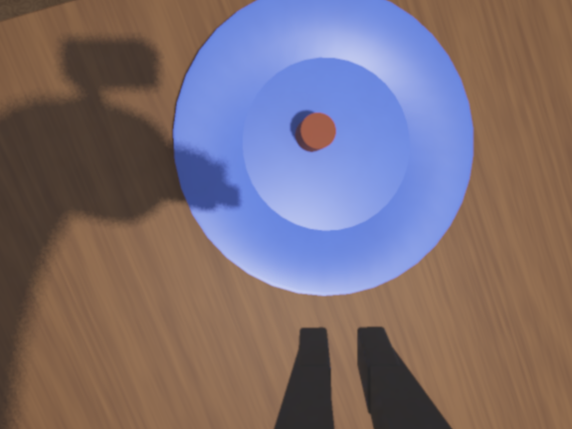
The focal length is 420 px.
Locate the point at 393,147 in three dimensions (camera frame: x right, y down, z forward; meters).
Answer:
(0.099, -0.061, 0.380)

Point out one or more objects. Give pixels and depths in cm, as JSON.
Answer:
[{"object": "cylinder", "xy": [315, 132], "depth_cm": 33.9}, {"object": "plate", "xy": [346, 186], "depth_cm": 37.6}]

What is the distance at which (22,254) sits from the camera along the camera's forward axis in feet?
1.130

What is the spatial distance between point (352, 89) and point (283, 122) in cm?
7.1

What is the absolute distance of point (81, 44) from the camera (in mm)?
342

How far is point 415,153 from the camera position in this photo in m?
0.381

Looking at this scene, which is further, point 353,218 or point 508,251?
point 508,251

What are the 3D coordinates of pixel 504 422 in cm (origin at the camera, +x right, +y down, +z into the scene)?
(22.1, 21.0, 41.7)

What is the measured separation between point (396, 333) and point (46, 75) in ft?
1.243

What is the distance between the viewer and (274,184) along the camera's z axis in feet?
1.201

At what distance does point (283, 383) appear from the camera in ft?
1.253

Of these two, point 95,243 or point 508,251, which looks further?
point 508,251

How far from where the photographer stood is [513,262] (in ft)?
1.339

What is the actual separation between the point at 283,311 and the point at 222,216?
4.06 inches

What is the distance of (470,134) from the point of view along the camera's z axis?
14.82 inches

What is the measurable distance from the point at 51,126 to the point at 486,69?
0.392m

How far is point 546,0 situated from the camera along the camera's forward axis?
1.304 ft
